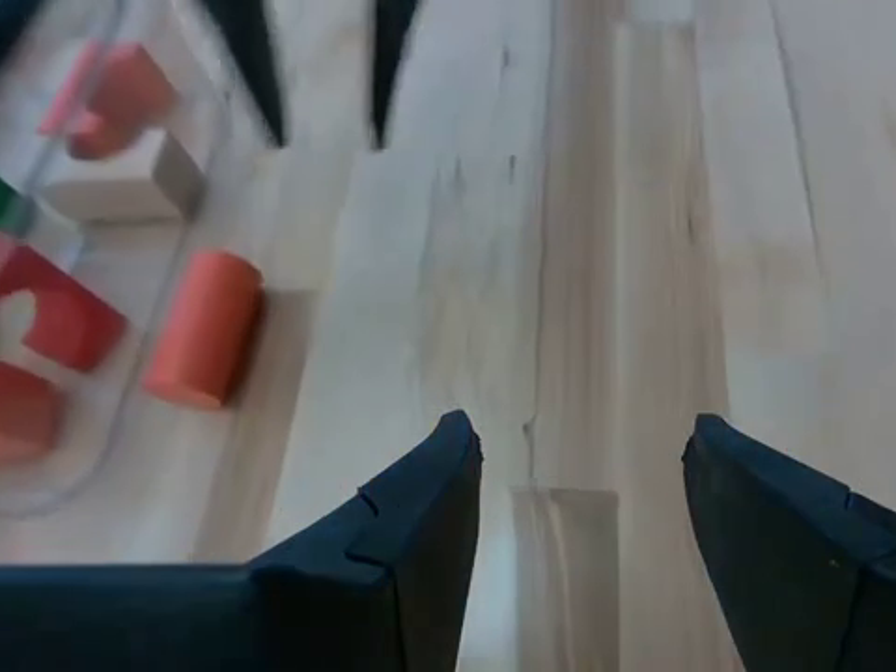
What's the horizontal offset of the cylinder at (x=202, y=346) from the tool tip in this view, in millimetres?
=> 137 mm left, more or less.
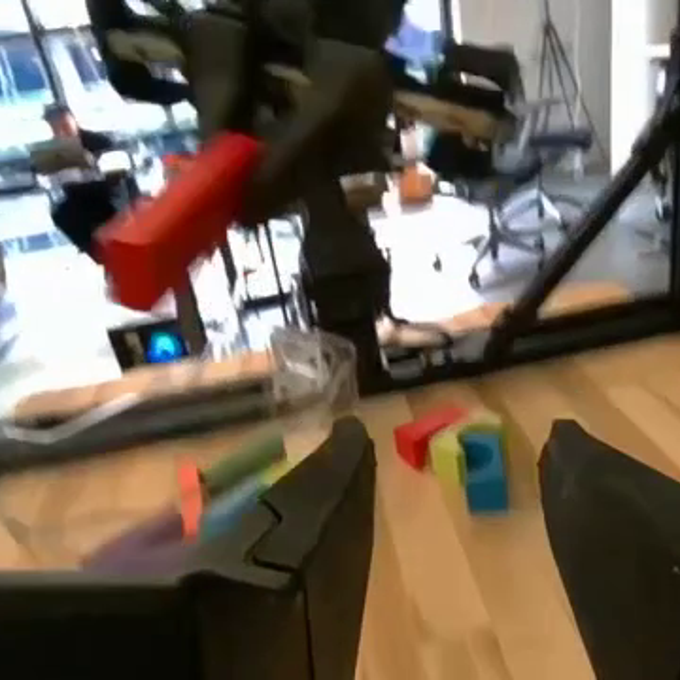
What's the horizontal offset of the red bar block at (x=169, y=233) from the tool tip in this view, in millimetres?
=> 66 mm left, more or less.
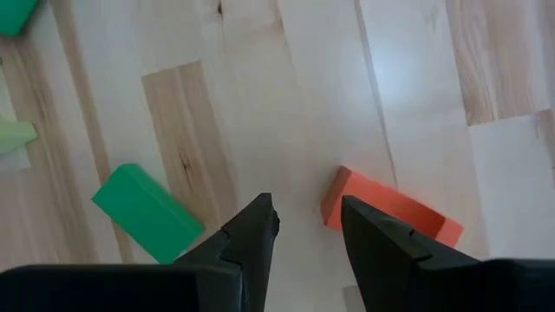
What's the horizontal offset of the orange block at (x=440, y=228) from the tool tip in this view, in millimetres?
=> 63 mm right, more or less.
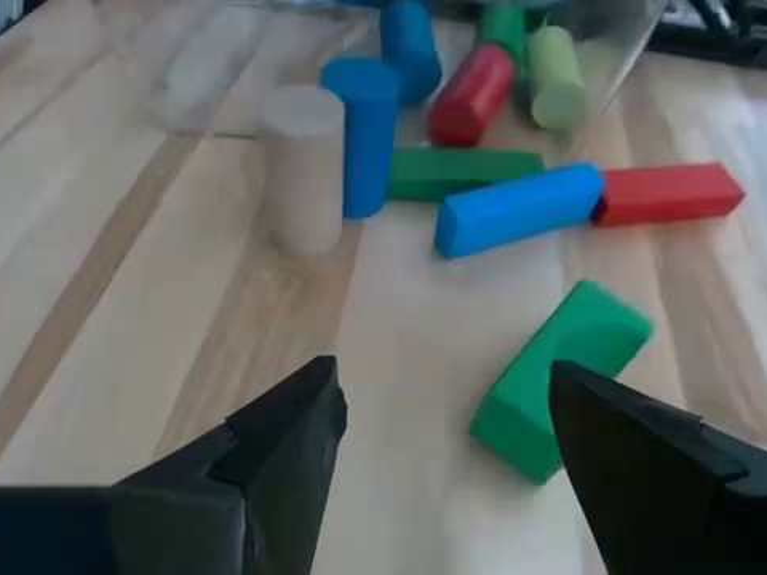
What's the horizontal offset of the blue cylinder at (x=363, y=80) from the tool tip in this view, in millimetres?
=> 25 mm left, more or less.
